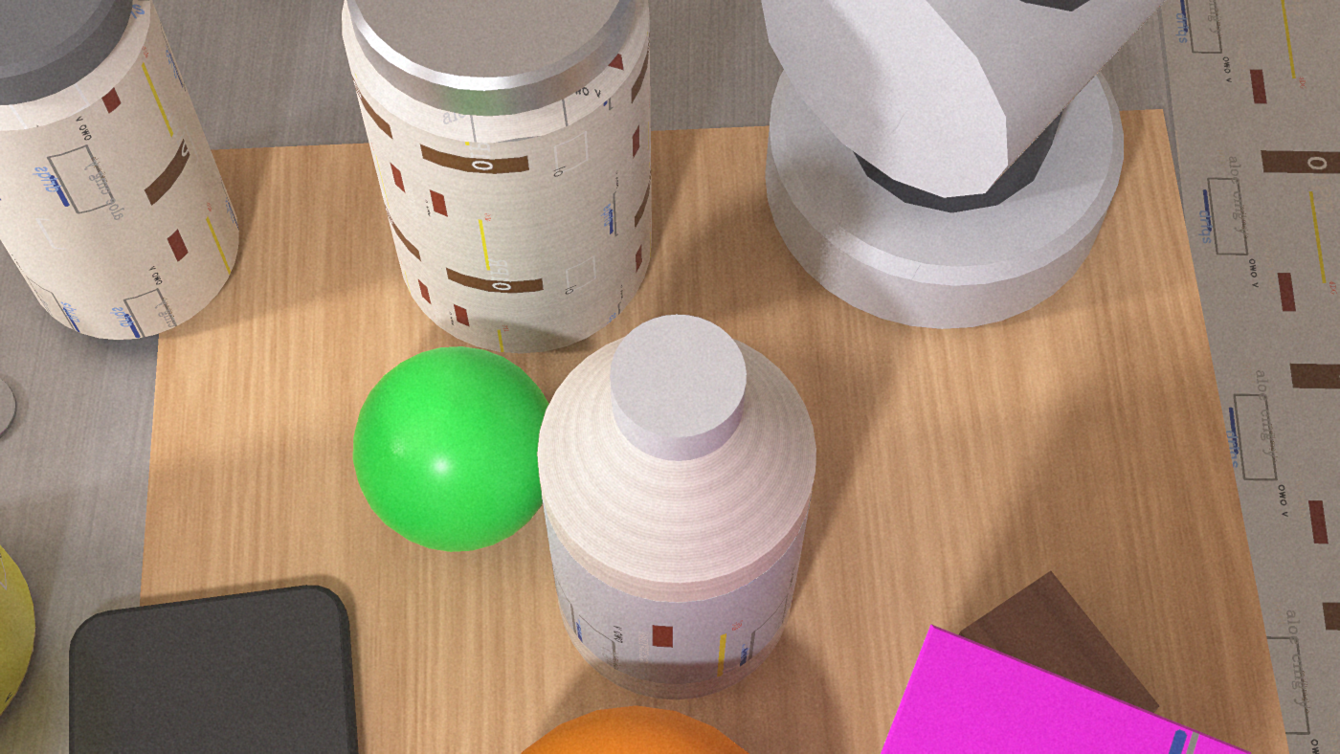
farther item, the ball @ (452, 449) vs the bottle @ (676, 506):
The ball.
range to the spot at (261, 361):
57.4 cm.
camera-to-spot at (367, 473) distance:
51.5 cm.
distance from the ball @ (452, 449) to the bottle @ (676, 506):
9.0 cm.
